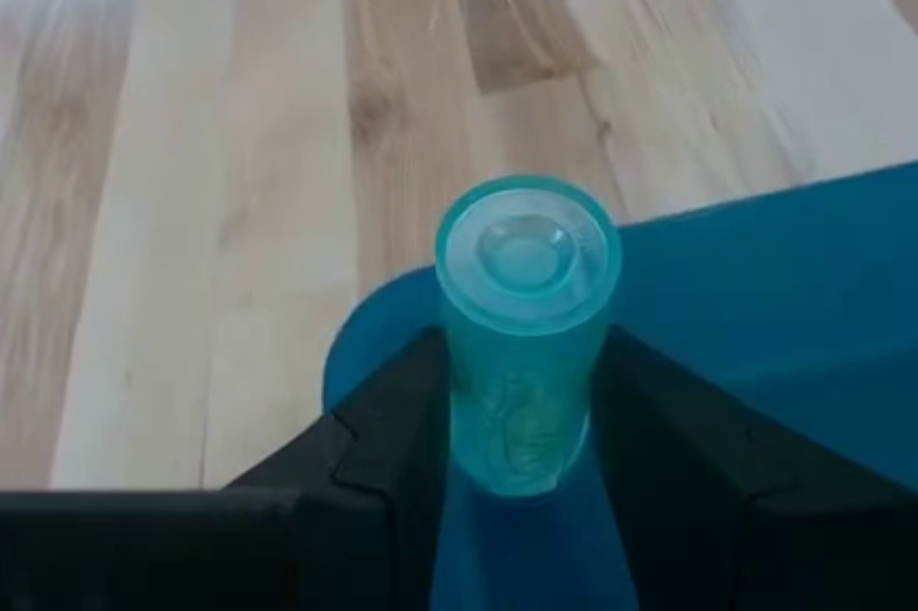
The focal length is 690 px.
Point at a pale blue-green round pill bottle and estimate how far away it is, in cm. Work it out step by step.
Location: (525, 248)
Opposite edges: (449, 336), (603, 336)
Apparent size = 603 − 449 = 154 px
Physical size ≈ 2.0 cm
Depth = focal length × physical size / apparent size = 690 × 2.0 / 154 = 9.0 cm
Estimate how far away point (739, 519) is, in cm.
6.1
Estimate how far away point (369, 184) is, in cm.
21.2
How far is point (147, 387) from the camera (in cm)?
18.9
